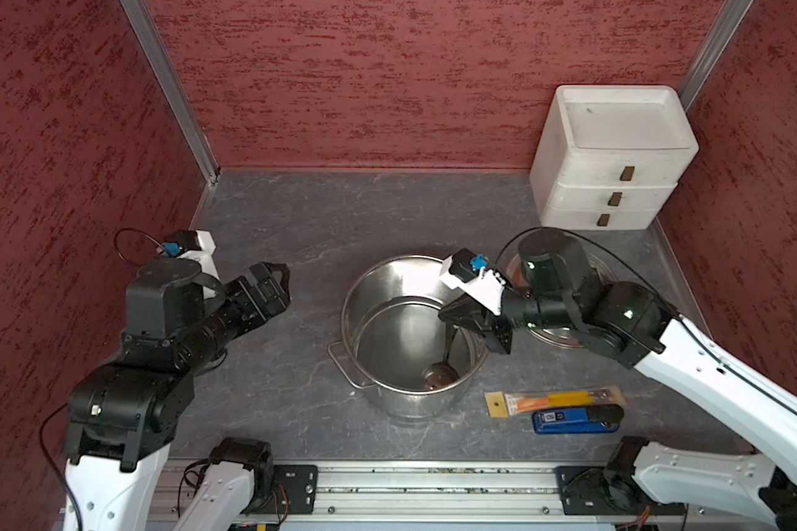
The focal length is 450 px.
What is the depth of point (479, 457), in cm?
79.4
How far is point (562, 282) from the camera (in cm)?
51.1
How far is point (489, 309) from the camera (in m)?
0.57
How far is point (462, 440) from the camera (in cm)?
80.8
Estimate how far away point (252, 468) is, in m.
0.64
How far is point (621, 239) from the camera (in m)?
1.11
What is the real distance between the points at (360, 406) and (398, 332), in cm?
15.5
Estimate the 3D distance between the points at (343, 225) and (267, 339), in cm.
32.4
